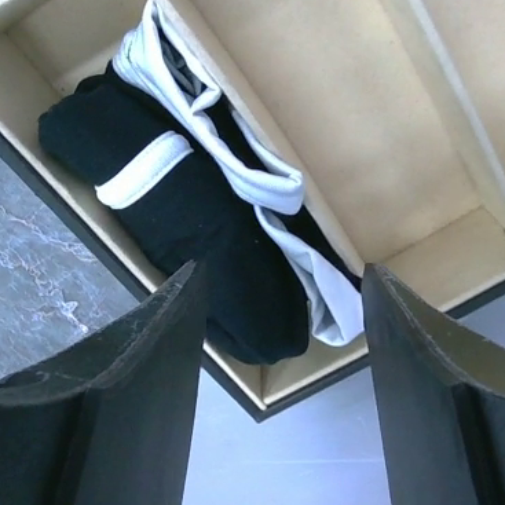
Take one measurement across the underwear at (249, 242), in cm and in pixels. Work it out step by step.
Actual span ≈ 12.2 cm
Edges: (100, 74), (341, 346)
Span in pixels = √((341 − 100)² + (346 − 74)²) = 363 px
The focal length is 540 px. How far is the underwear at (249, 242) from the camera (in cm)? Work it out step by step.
Depth = focal length × actual span / span in pixels = 540 × 12.2 / 363 = 18.1 cm
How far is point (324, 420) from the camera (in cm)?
24.6
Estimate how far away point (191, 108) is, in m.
0.158
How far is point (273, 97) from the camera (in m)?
0.202
